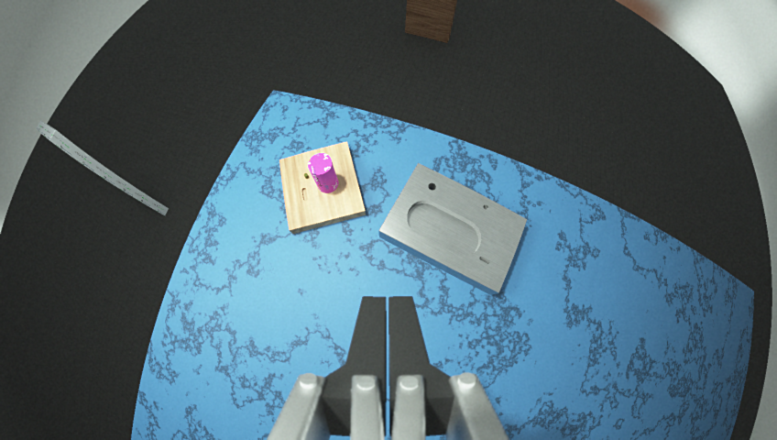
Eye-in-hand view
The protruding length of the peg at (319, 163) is 56 mm.
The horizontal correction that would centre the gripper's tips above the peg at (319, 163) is 193 mm.
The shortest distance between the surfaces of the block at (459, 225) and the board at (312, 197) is 31 mm.
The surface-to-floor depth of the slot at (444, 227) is 13 mm.
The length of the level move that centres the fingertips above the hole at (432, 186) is 174 mm.
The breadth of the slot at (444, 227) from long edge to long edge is 49 mm.
